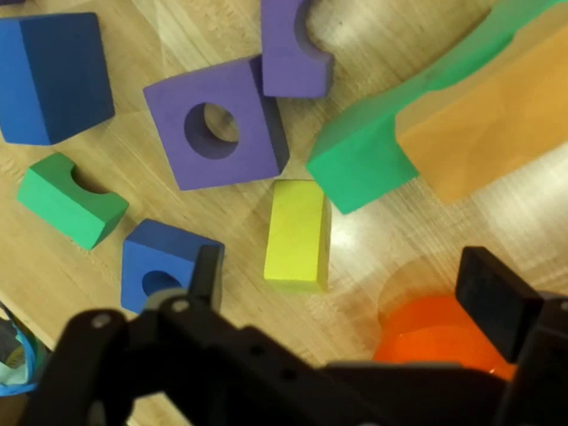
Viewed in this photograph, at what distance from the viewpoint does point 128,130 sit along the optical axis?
338 mm

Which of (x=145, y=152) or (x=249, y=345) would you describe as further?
(x=145, y=152)

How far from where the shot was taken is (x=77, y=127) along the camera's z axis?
293 mm

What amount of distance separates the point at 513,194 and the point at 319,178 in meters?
0.144

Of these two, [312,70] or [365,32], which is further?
[365,32]

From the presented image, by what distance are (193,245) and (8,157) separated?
0.190m

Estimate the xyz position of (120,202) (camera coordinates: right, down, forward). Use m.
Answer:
(-0.140, -0.009, 0.365)

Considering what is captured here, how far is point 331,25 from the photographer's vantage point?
0.889 feet

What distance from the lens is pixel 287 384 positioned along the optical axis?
80 mm

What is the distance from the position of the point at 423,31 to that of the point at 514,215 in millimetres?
137

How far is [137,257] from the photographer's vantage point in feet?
1.136

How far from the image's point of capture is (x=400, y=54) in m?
0.270

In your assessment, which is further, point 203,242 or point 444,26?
point 203,242

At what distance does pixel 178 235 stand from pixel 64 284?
16.4 cm

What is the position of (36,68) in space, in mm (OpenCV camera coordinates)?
(-147, -86, 250)

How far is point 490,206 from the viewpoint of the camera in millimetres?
302

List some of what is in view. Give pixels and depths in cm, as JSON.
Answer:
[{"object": "smaller green arch", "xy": [74, 200], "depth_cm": 33.7}, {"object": "orange arch", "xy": [520, 106], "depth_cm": 16.2}, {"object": "yellow triangle", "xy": [297, 231], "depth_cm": 30.9}]

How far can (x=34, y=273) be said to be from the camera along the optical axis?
0.438 metres
